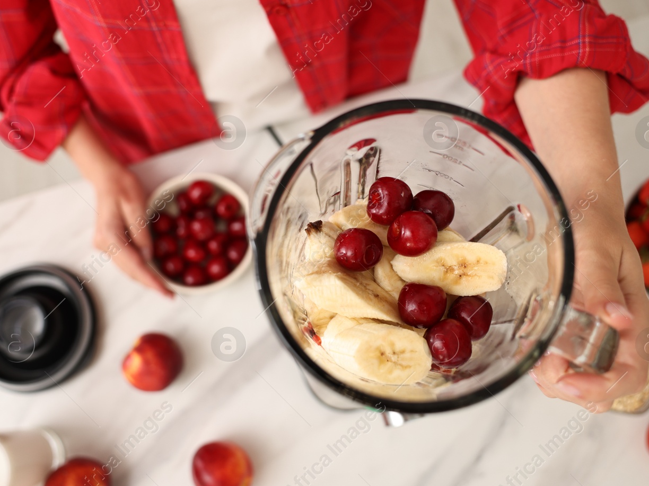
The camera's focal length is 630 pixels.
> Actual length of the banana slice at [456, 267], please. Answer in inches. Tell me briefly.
Around 2.6 in, longest side.
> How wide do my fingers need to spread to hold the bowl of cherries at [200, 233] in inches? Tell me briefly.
I'd say 4.4 in.
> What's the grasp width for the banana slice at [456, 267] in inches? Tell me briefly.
Around 1.2 in across.
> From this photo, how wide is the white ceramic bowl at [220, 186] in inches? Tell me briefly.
Roughly 4.4 in.
